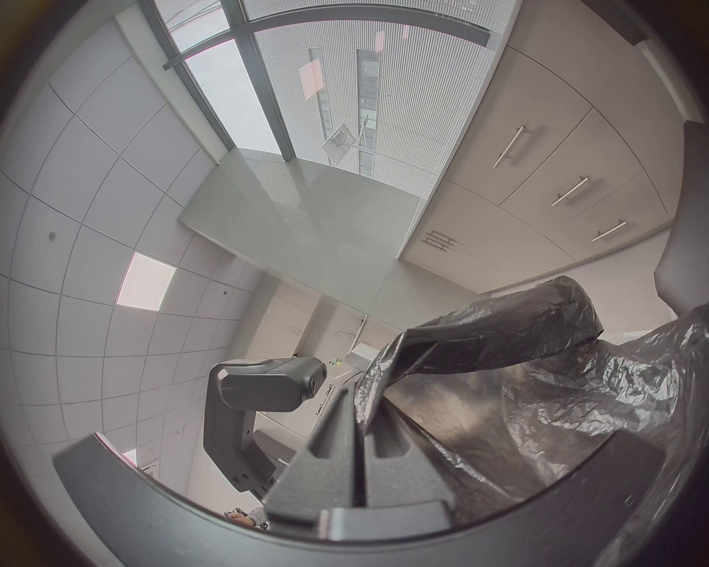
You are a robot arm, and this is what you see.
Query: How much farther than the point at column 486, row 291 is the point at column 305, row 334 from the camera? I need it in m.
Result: 1.65 metres
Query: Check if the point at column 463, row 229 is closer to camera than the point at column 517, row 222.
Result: no
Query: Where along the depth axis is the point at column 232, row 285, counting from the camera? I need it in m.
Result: 2.46 metres
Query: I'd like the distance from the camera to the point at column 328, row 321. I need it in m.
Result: 2.90 metres
